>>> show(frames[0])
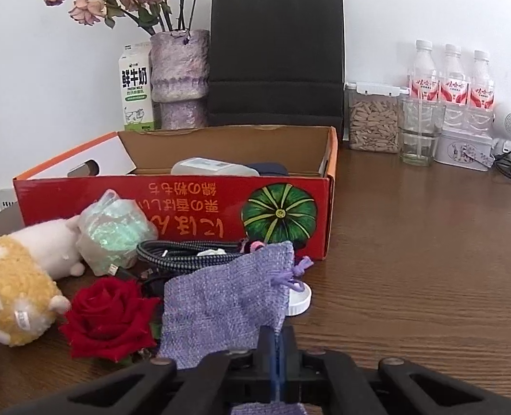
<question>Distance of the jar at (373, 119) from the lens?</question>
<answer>Its depth is about 0.605 m.</answer>
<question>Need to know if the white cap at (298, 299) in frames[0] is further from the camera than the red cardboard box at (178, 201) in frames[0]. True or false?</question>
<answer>false</answer>
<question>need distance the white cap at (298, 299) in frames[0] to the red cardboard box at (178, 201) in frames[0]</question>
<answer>I'd say 0.127 m.</answer>
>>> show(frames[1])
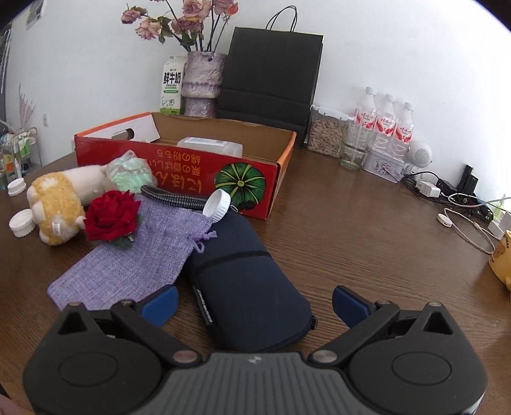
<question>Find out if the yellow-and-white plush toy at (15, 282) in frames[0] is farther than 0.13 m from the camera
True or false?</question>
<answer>true</answer>
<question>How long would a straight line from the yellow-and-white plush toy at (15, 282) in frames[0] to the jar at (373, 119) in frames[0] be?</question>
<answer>Roughly 0.590 m in a straight line.</answer>
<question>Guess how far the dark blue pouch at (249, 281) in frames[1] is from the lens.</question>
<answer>Close to 0.159 m.</answer>
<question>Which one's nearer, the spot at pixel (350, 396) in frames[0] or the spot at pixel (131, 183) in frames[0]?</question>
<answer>The spot at pixel (350, 396) in frames[0].</answer>
